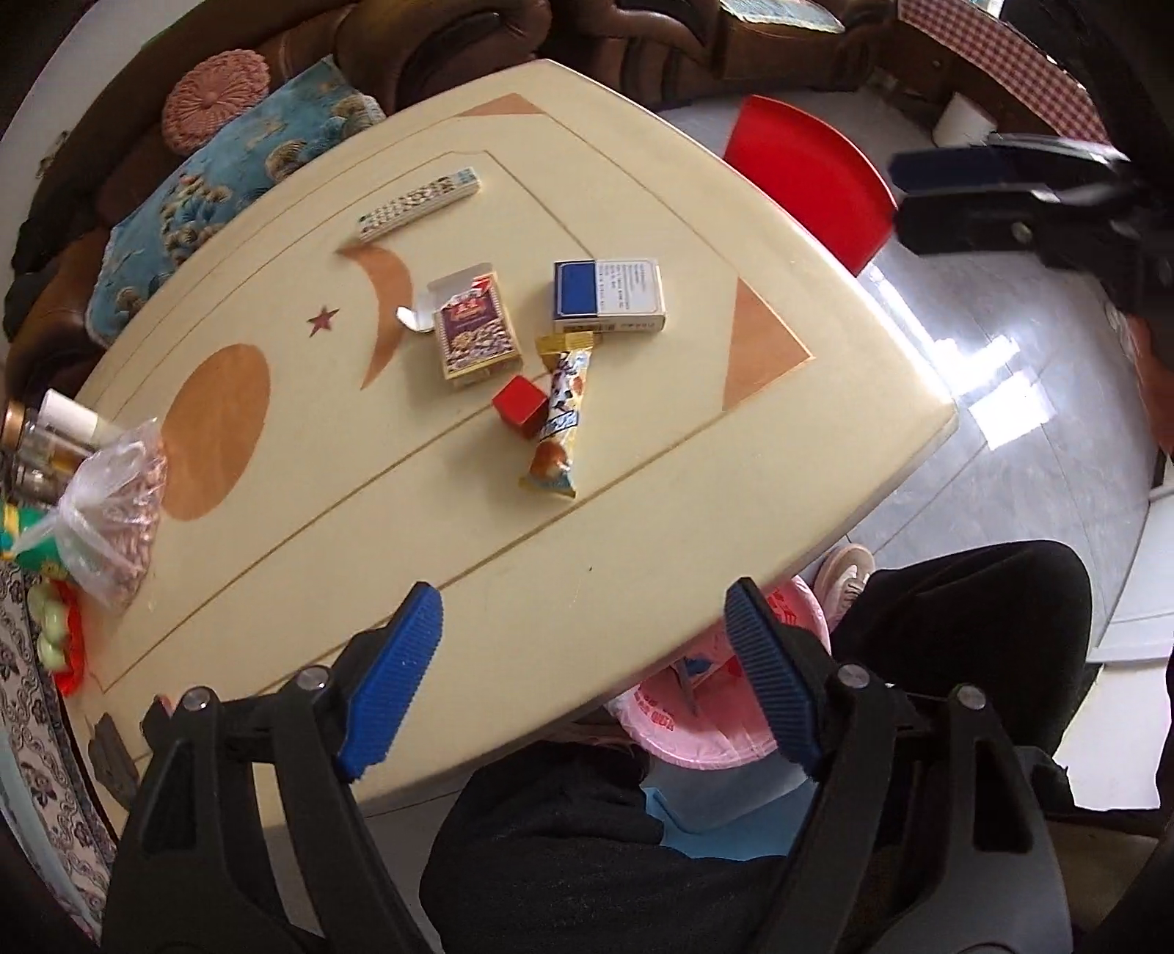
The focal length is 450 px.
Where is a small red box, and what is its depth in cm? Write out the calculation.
Location: (519, 408)
Edges: (503, 386), (538, 421)
Apparent span = sqrt((538 - 503)^2 + (421 - 386)^2) = 49 px
Physical span: about 3.5 cm
Distance from the camera = focal length * physical span / apparent span = 450 * 3.5 / 49 = 32.1 cm
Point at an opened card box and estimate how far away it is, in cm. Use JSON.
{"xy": [478, 330], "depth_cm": 33.2}
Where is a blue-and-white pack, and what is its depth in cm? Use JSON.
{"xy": [608, 293], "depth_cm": 33.5}
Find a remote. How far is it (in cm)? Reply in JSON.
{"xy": [417, 201], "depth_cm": 38.9}
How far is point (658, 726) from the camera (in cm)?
48.5
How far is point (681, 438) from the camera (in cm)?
32.2
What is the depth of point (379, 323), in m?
0.368
